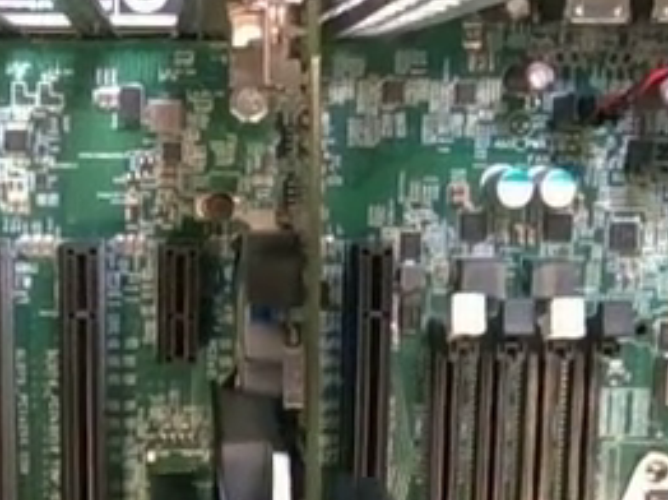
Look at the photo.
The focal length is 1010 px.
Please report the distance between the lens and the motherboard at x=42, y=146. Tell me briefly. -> The distance from the camera to the motherboard at x=42, y=146 is 20.8 centimetres.
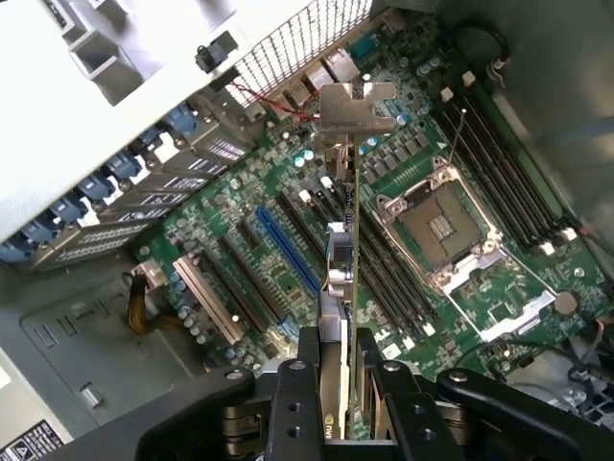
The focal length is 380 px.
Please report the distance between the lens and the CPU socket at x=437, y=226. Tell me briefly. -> The distance from the camera to the CPU socket at x=437, y=226 is 31.4 centimetres.
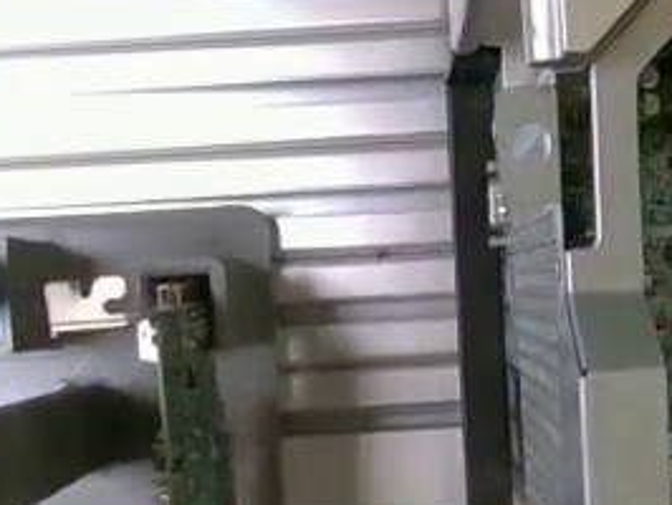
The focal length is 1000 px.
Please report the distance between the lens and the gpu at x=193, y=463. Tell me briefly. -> The distance from the camera to the gpu at x=193, y=463 is 29.8 centimetres.
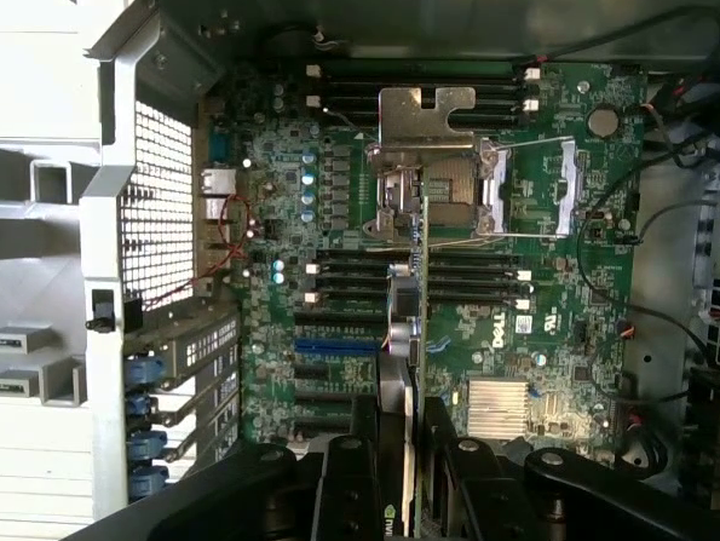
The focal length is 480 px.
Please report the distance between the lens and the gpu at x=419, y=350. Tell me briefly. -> The distance from the camera to the gpu at x=419, y=350 is 14.7 centimetres.
